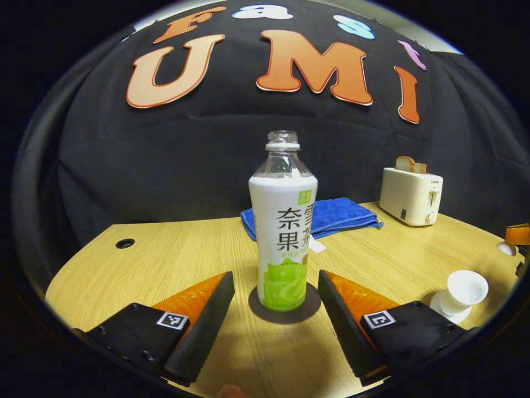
(1) From this vantage point, how far off is the dark round coaster at (x=299, y=314)?
[A] 16.5 centimetres
[B] 31.7 centimetres
Solution: [A] 16.5 centimetres
(2) Say the depth of the bottle at (x=282, y=181).
[A] 19.1 centimetres
[B] 46.3 centimetres
[C] 29.7 centimetres
[D] 12.2 centimetres
Solution: [D] 12.2 centimetres
(3) Does the bottle at (x=282, y=181) fit in 7 centimetres of space side to side?
[A] Yes
[B] No
Solution: [A] Yes
(4) How far does the bottle at (x=282, y=181) sit from the dark round coaster at (x=299, y=314)?
[A] 17.1 centimetres
[B] 32.7 centimetres
Solution: [A] 17.1 centimetres
